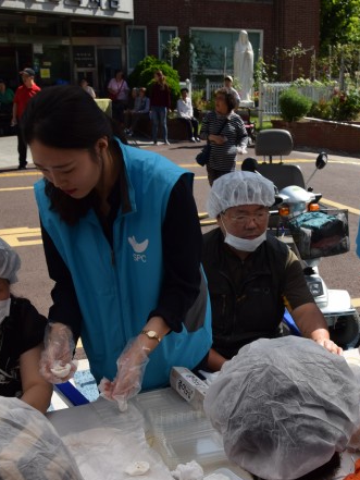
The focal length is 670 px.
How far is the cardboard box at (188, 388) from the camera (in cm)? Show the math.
Endpoints: (170, 370), (204, 398)
Actual span ≈ 16.0 cm
Span in pixels = sqrt((204 - 170)^2 + (398 - 370)^2) = 44 px
Depth = focal length * actual span / span in pixels = 670 * 16.0 / 44 = 243.6 cm
